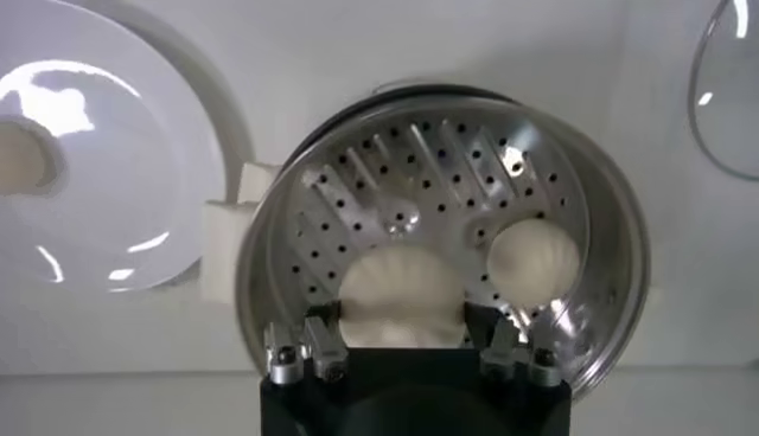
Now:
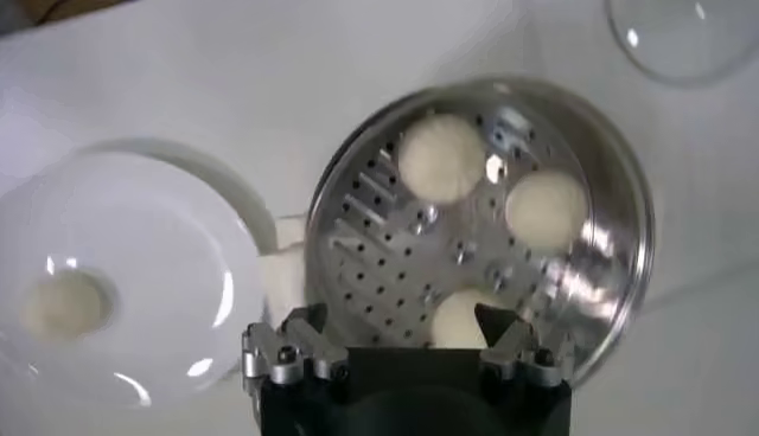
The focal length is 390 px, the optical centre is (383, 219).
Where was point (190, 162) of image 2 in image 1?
[180, 57]
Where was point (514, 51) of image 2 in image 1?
[575, 70]
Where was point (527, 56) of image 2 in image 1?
[587, 80]
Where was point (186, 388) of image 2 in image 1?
[111, 285]
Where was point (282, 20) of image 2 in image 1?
out of view
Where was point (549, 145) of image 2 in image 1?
[566, 196]
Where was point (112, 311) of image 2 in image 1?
[51, 183]
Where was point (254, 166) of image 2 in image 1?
[250, 87]
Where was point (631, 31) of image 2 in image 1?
[707, 94]
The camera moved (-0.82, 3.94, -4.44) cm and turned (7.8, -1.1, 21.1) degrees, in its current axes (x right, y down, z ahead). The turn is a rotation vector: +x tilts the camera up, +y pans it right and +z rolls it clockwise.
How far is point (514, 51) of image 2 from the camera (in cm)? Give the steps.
Same point in image 1: (575, 70)
Lens distortion: small
With the camera's turn undone = (575, 70) rotated by (-7.8, 1.1, -21.1) degrees = (520, 69)
Disparity in y = 69 - 51 = 18 px
Pixels from centre = 69 - 219 = -150 px
Depth = (focal length * move down - pixels from centre * move ahead) / disparity = (390 * 3.94 - (-150) * (-4.44)) / 18 = (1536.6 - 666) / 18 = 870.6 / 18 = 48.4 cm
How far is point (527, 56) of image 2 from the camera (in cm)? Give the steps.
Same point in image 1: (587, 80)
Lens distortion: small
With the camera's turn undone = (587, 80) rotated by (-7.8, 1.1, -21.1) degrees = (534, 74)
Disparity in y = 74 - 56 = 18 px
Pixels from centre = 74 - 219 = -145 px
Depth = (focal length * move down - pixels from centre * move ahead) / disparity = (390 * 3.94 - (-145) * (-4.44)) / 18 = (1536.6 - 643.8) / 18 = 892.8 / 18 = 49.6 cm
